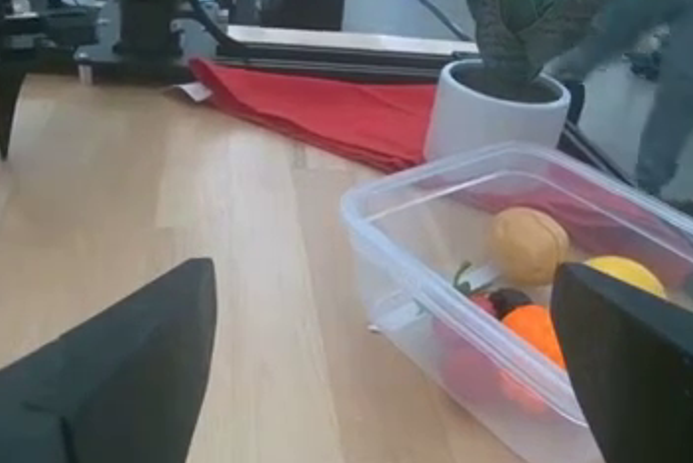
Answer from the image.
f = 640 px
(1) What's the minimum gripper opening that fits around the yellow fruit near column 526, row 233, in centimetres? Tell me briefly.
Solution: Approximately 4.3 cm.
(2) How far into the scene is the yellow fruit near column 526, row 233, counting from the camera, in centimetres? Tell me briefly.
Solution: I'd estimate 37.0 cm.
